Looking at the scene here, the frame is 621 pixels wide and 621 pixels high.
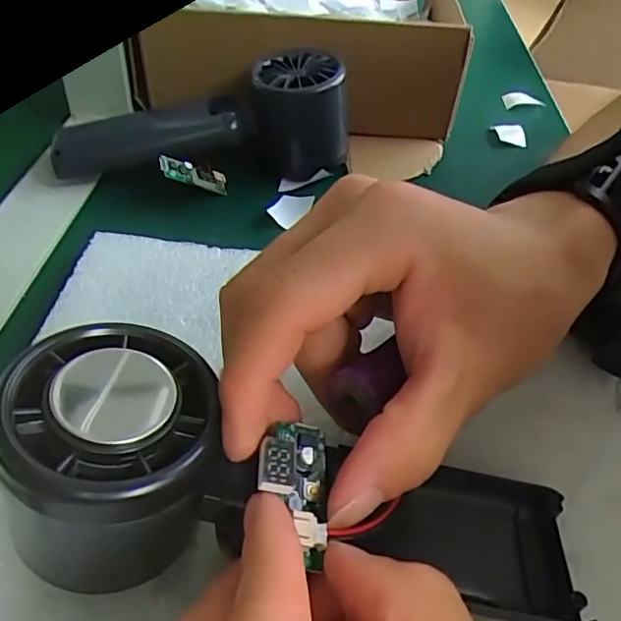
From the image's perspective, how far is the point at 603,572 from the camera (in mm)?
175

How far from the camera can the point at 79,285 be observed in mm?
242

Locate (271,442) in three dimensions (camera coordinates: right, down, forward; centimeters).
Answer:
(-1.0, 3.3, 13.9)

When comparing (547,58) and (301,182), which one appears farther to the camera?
(547,58)

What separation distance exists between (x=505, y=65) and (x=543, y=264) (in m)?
0.43

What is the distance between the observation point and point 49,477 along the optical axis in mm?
122

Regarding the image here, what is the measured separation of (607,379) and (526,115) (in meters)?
0.26

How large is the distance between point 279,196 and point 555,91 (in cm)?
49.1

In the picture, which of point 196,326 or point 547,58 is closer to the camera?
point 196,326

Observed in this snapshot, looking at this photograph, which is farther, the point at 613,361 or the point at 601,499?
the point at 613,361

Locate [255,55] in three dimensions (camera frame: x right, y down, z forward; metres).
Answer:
(-0.033, -0.154, 0.339)

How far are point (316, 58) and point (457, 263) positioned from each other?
21.8 centimetres

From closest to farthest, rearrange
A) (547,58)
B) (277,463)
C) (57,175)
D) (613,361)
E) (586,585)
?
(277,463), (586,585), (613,361), (57,175), (547,58)

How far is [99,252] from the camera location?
0.26 metres

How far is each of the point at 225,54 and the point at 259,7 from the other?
35mm

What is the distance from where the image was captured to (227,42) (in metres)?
0.34

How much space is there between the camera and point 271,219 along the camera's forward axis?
11.76 inches

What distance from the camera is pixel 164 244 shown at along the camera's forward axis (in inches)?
10.49

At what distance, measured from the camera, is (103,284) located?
24.3 cm

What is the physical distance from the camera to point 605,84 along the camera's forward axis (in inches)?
25.94

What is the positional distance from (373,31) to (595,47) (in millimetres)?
391

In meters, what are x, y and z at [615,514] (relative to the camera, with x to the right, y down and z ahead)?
(0.102, 0.068, 0.189)

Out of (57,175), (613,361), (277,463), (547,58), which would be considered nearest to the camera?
(277,463)
